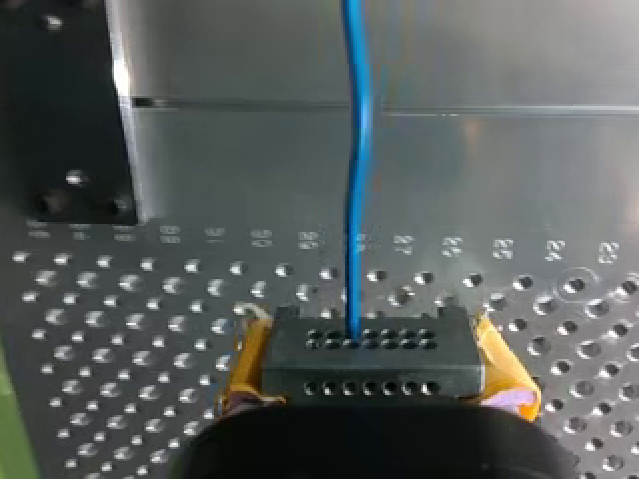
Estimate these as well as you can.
The scene depth at the point at (288, 138) is 0.235 m.
The distance from the point at (332, 290) to the point at (162, 416) is 0.115 m.
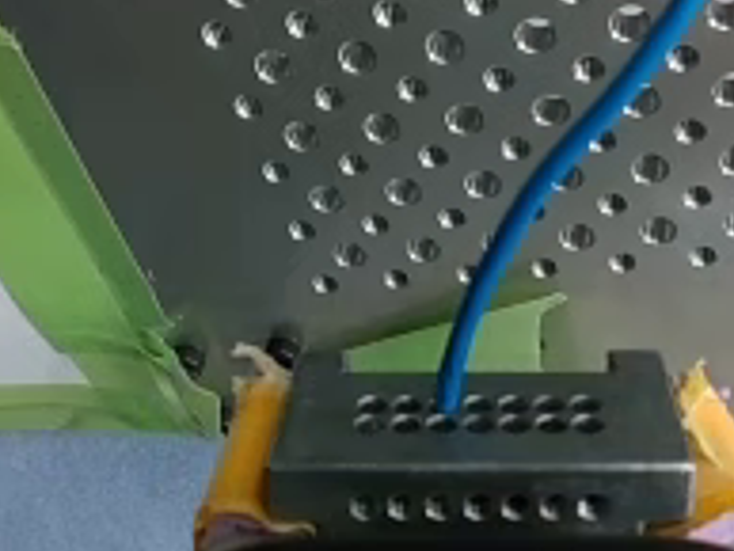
The scene depth at the point at (534, 237) is 0.287 m.
The distance from the point at (534, 237) to the point at (389, 100) is 0.054 m.
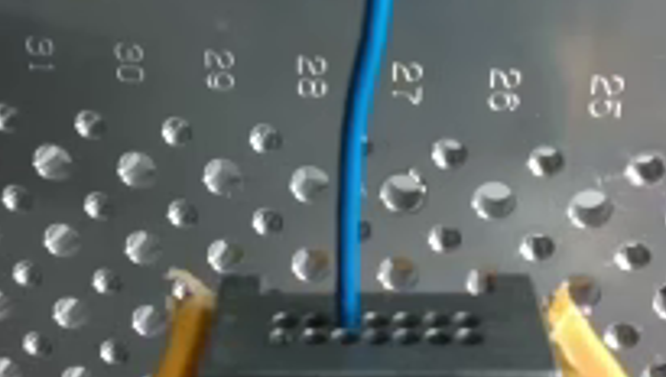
The scene depth at the black perforated block at (381, 346) is 0.110 m.
The distance from the black perforated block at (381, 346) to the point at (453, 268) is 0.108 m.
